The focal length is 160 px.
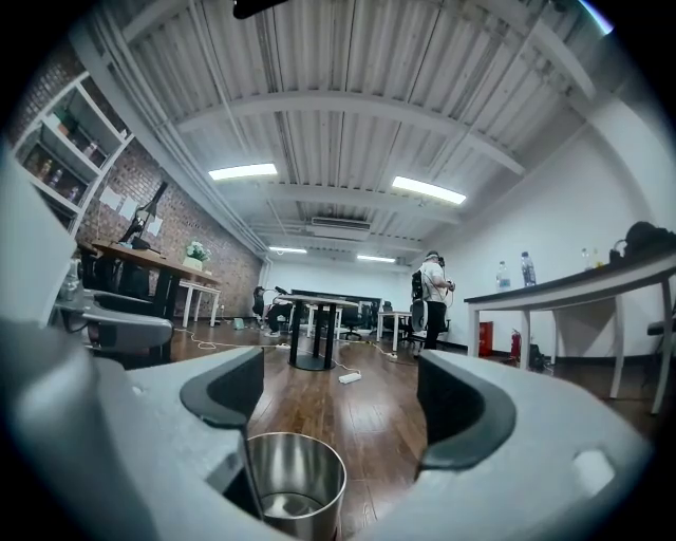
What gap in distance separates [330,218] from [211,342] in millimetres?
3366

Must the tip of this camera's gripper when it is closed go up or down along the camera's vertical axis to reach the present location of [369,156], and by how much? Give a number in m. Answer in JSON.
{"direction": "up", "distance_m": 1.933}

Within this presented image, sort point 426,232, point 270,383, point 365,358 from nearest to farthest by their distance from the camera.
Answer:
point 270,383, point 365,358, point 426,232

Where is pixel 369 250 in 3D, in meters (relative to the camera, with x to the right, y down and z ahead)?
(1.024, -0.767, 5.584)

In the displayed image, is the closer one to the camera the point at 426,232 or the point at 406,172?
the point at 406,172

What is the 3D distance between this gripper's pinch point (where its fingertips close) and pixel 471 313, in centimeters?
110.5

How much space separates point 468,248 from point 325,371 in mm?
3539

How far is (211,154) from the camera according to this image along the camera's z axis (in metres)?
2.017

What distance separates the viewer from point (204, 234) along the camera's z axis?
2.864m

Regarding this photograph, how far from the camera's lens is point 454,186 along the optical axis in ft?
7.994

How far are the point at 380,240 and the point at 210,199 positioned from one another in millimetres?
4479

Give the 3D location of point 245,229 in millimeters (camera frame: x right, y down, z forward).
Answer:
(-2621, -1180, 3948)

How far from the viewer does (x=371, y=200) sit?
2.929 meters

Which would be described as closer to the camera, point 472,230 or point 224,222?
point 472,230

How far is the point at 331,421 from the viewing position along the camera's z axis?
0.694 metres

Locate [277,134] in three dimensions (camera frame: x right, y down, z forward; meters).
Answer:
(-0.952, -2.080, 1.866)

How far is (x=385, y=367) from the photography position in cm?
176.3

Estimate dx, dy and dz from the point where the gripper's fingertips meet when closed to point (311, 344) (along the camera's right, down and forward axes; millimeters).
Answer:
(-526, 1266, 2616)

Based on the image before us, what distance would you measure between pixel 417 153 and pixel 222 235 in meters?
4.587

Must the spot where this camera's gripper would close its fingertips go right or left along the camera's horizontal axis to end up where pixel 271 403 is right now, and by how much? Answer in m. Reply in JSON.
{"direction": "left", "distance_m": 0.418}

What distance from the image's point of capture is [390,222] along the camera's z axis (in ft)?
13.263

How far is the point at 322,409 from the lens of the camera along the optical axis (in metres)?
0.807

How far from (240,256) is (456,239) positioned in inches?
235.18

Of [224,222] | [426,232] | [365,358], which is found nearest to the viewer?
[365,358]

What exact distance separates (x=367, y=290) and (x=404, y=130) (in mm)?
4750

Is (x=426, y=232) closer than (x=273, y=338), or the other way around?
(x=273, y=338)

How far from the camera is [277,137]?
1.921 m
